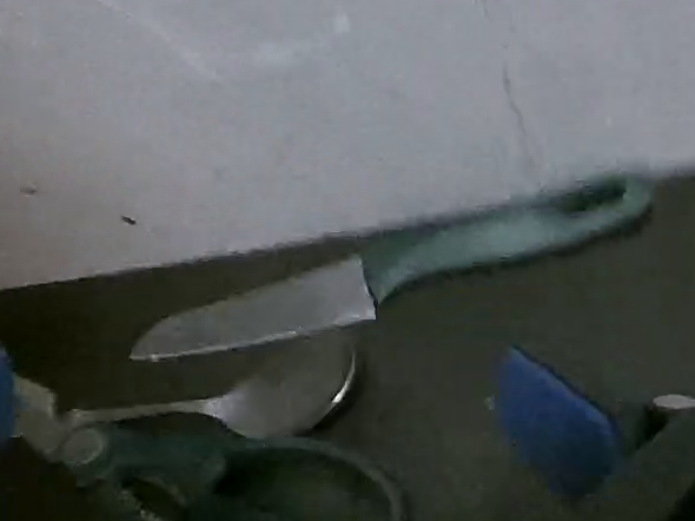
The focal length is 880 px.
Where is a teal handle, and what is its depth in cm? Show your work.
Pixel: (550, 226)
Edges: (365, 276), (651, 195)
Size in pixels = √((651 − 365)² + (276 − 195)²) = 297 px
Actual size ≈ 10.0 cm
Distance = focal length × actual size / size in pixels = 880 × 10.0 / 297 = 29.6 cm
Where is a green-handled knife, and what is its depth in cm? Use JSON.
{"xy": [348, 290], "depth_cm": 29.4}
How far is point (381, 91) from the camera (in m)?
0.28
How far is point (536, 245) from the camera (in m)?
0.27
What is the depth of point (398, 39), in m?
0.27
